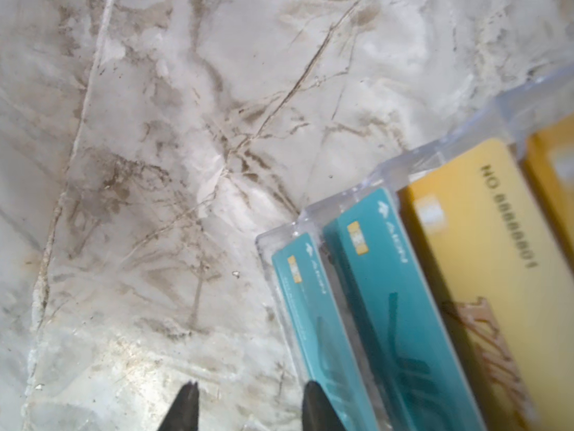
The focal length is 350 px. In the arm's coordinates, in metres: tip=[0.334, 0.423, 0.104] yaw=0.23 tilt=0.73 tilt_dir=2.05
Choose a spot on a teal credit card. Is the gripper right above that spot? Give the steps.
Teal credit card: at (440, 430)
Spot straight below the gripper: (283, 352)
Offset right in the picture ≈ 0.053 m
Offset up in the picture ≈ -0.010 m
Picture right, in the arm's axes = (cos(yaw), sin(yaw)) = (cos(0.23), sin(0.23)) = (0.974, 0.228)
Picture up, in the arm's axes = (-sin(yaw), cos(yaw)) = (-0.228, 0.974)
Move = offset right · picture right + offset up · picture up = 0.053 · (0.974, 0.228) + (-0.010) · (-0.228, 0.974) = (0.054, 0.002) m
Goal = tip + move = (0.334, 0.423) + (0.054, 0.002) = (0.388, 0.425) m
Distance to move = √(0.054² + 0.002²) = 0.054 m
Lined up (within 0.02 m)? 0.054 ≥ 0.02, so no
